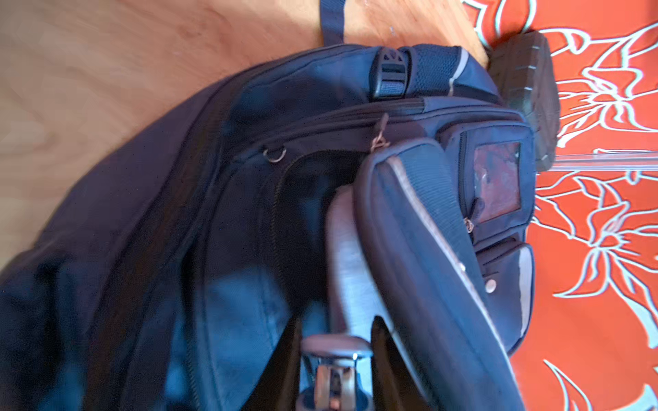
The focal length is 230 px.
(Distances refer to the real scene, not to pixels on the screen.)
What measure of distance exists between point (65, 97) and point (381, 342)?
163mm

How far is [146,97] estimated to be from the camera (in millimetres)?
120

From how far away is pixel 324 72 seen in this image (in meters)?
0.152

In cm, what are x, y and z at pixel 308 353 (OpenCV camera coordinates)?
(-0.8, 4.7, 7.4)

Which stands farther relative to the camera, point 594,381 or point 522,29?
point 594,381

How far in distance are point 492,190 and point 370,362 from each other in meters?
0.260

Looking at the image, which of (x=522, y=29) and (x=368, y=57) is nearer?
(x=368, y=57)

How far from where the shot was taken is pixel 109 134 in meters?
0.112

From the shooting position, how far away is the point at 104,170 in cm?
10.6

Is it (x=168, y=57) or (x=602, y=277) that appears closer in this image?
(x=168, y=57)

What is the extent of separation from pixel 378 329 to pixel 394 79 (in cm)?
17.8

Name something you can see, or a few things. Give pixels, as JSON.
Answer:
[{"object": "pale blue-grey strip", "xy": [343, 256]}]

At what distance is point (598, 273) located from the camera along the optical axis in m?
0.590

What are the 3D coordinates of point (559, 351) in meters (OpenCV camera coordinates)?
(0.591, 0.378, 0.605)

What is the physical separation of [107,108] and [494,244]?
350 mm

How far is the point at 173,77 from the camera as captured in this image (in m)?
0.127

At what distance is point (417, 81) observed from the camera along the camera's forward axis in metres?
0.209

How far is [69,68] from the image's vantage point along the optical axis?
4.06 inches
